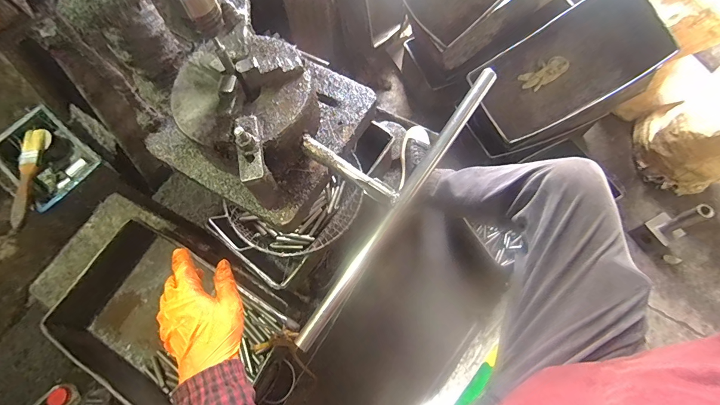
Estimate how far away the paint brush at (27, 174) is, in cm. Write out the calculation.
Edge pixels: (47, 130), (12, 229)
Actual size parallel to the image plane ~ 13.9 cm
Size in the image = sqrt((47 - 12)**2 + (229 - 130)**2) = 105 px
Focal length ~ 350 px
Distance from the camera = focal length * actual size / size in the image = 350 * 13.9 / 105 = 46.3 cm
